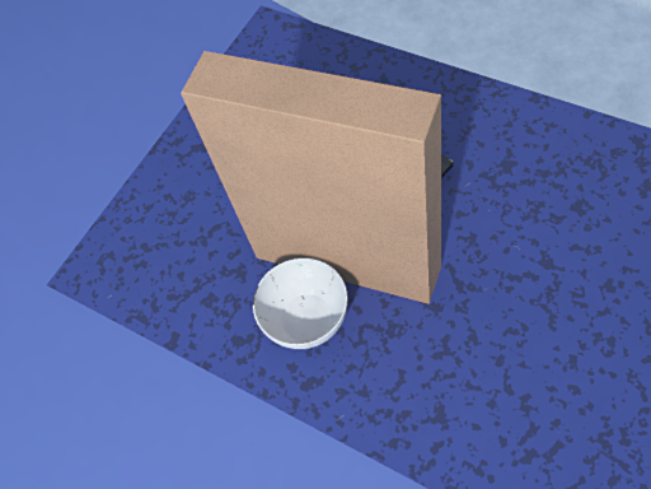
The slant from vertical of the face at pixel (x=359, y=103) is 90 deg.
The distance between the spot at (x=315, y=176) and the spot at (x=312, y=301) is 168 millimeters.
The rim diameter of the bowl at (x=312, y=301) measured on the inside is 78 millimeters.
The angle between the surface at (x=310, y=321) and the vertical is 90 deg.
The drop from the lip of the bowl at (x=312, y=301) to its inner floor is 36 millimeters.
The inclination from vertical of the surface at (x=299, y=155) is 0 deg.
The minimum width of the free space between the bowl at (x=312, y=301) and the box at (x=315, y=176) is 5 millimeters.
